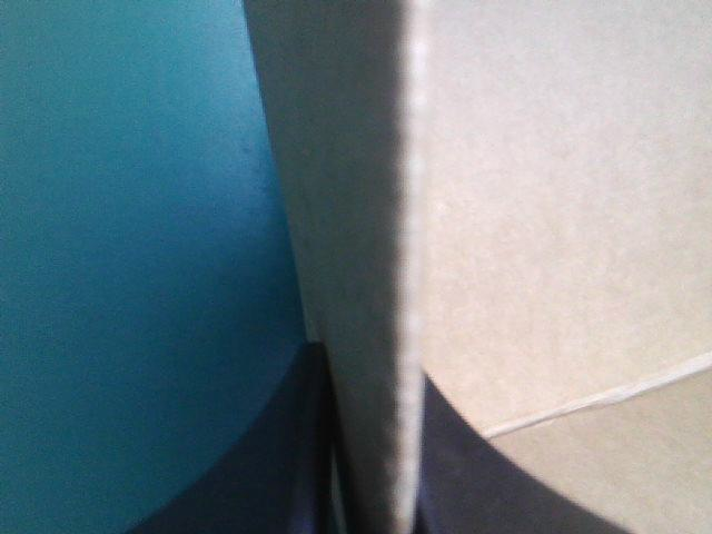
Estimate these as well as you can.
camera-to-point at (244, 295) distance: 0.235 m
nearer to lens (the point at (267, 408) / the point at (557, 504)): the point at (557, 504)
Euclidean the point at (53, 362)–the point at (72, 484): 0.052 m
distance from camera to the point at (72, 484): 0.230 m
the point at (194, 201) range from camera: 0.231 m
